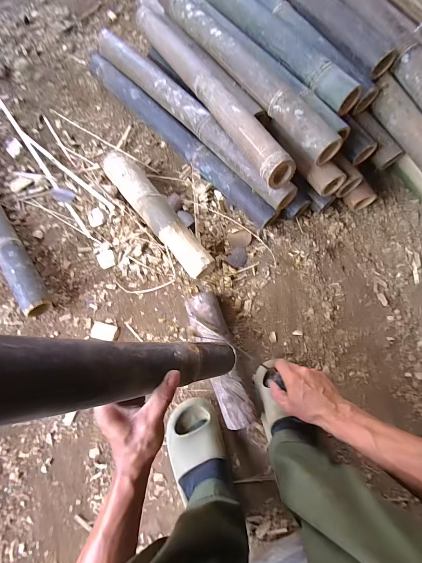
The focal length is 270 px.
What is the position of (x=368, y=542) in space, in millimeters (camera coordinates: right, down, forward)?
(119, 197, 205)

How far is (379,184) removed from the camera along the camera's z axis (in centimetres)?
67.7

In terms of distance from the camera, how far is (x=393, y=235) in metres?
0.652

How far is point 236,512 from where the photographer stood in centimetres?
43.0

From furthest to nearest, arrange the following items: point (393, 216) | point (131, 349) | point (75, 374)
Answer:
1. point (393, 216)
2. point (131, 349)
3. point (75, 374)

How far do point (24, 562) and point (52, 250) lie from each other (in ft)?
2.071

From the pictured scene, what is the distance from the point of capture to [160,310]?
628 millimetres

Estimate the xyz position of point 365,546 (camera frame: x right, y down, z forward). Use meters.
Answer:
(0.116, 0.199, 0.203)

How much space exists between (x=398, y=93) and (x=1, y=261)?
36.64 inches

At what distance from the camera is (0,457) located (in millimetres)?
558

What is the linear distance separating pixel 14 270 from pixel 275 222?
597 mm

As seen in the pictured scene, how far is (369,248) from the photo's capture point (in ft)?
2.136

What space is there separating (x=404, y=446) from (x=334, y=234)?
0.457m

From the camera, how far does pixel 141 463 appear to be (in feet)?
0.972

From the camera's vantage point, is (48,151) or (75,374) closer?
(75,374)

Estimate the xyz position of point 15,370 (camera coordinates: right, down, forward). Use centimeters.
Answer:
(-12.4, 5.6, 17.3)

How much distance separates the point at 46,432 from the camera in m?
0.574

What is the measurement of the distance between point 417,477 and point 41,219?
844 mm

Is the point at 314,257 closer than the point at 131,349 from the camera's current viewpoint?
No

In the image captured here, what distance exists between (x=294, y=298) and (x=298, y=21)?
62.3cm

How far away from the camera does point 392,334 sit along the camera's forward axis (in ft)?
1.961

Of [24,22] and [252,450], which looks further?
[24,22]

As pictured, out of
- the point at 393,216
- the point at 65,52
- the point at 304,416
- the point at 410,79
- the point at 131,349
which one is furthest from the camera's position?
the point at 65,52
